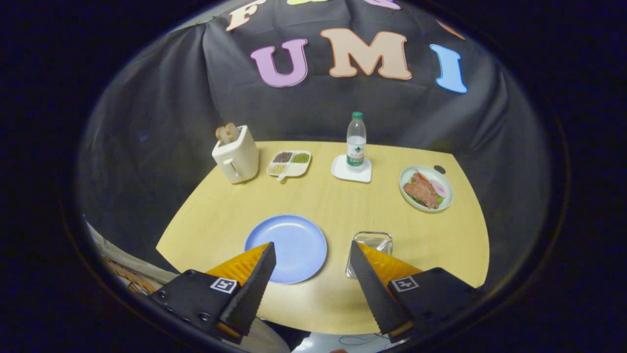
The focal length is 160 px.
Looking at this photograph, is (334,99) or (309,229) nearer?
(309,229)

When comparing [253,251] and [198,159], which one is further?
[198,159]

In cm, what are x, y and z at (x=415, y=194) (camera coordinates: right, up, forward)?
(29.7, -4.0, 42.0)

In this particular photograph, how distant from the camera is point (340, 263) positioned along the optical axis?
13.00 inches

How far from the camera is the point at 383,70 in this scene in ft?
1.365

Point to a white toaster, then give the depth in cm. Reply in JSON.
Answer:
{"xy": [236, 155], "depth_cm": 49.2}

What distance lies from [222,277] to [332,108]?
2.305 feet

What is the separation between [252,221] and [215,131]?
725 mm

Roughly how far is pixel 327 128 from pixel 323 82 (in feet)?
0.816

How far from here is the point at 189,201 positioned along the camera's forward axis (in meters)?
0.518

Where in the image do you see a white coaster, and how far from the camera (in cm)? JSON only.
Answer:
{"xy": [351, 169], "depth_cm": 53.8}

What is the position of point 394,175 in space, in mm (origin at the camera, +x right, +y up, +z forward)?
(275, 29, 520)

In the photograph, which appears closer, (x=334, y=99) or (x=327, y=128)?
(x=334, y=99)

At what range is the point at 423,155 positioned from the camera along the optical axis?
0.595 m

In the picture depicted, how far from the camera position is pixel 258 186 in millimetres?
547

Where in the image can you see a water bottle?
(356, 140)

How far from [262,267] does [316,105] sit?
2.262 feet

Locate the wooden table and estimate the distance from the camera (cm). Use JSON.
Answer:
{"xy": [323, 206], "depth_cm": 45.7}

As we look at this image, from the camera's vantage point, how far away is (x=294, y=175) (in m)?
0.551

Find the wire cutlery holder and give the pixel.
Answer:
(372, 244)

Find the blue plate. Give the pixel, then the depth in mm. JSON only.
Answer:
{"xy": [289, 244], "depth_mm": 373}

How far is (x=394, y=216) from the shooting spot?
1.332ft

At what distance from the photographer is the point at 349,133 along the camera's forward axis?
450 mm
